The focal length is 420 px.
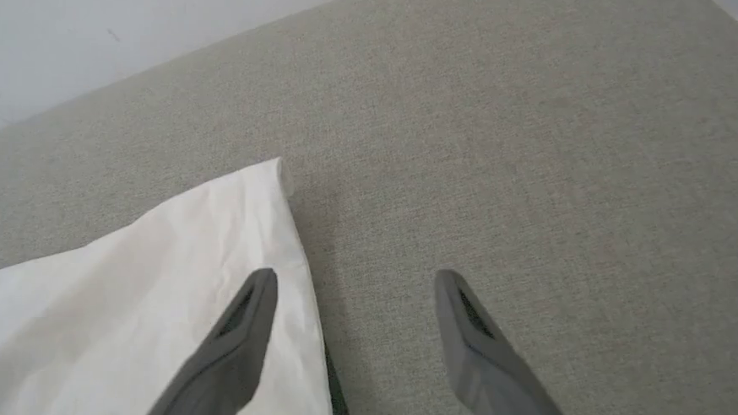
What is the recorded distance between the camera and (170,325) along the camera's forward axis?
21.8 cm

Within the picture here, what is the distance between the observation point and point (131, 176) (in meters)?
0.327

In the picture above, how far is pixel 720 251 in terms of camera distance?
18.8cm

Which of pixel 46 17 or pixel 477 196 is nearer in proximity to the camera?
pixel 477 196

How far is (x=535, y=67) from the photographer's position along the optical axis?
0.291 m

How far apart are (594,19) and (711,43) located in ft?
0.247

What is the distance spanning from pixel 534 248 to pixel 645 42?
0.601 feet

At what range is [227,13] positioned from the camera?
21.70 inches

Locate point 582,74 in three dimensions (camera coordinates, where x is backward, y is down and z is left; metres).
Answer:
(-0.277, -0.086, -0.138)

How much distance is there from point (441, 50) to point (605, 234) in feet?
0.620

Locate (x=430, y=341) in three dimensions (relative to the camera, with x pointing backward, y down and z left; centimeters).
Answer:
(-19.8, 6.4, -2.9)

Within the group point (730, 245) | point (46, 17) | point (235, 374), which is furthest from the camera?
point (46, 17)

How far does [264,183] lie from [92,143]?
9.89 inches

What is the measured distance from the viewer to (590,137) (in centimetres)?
24.4

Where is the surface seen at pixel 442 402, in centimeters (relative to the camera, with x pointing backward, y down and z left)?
(-18.3, 8.8, -3.2)

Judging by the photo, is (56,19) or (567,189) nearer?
(567,189)

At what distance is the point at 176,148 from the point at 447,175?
219 mm

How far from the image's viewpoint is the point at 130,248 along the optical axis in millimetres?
250

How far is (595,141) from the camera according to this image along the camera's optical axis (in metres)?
0.242

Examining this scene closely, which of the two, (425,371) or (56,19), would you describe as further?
(56,19)

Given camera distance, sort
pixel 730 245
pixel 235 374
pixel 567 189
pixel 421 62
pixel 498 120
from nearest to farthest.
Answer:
pixel 235 374 < pixel 730 245 < pixel 567 189 < pixel 498 120 < pixel 421 62

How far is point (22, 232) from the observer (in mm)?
327

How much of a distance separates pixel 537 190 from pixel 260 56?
28.2 cm
